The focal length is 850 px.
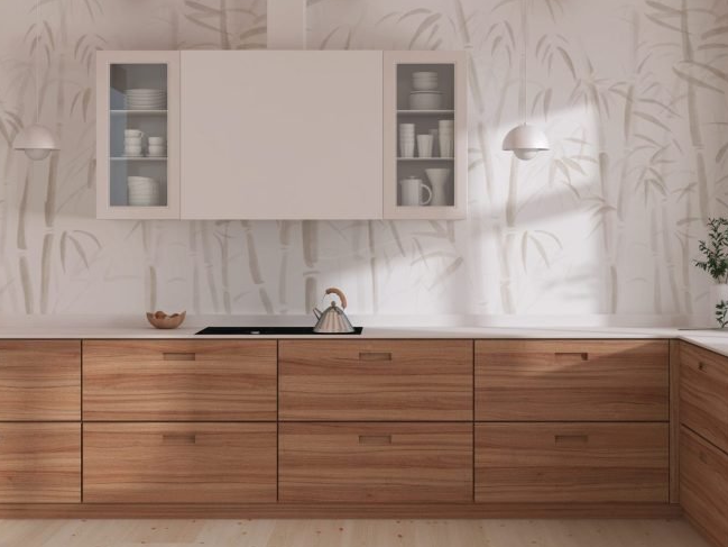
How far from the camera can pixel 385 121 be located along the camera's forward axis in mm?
3910

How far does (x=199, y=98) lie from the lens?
3917mm

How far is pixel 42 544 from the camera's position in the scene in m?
3.61

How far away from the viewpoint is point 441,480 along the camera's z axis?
3796 mm

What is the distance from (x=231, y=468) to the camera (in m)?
3.83

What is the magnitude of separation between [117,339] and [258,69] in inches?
54.5

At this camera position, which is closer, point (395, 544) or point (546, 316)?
point (395, 544)

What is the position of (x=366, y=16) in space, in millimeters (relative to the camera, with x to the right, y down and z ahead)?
(12, -1297, 4220)

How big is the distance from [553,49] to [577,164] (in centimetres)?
59

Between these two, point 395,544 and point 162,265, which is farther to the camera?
point 162,265

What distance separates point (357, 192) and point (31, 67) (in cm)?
181

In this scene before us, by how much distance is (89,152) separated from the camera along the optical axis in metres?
4.30

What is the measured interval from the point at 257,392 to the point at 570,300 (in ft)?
5.37

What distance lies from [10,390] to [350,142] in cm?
188

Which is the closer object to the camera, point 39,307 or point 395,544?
point 395,544

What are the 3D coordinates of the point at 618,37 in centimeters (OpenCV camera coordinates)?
(129, -119, 420)

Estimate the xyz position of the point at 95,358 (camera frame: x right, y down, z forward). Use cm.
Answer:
(-119, 38, 383)

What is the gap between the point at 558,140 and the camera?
4.24 m

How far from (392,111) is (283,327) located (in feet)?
3.89

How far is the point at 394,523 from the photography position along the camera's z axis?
12.4 ft

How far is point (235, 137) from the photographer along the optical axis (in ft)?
12.9
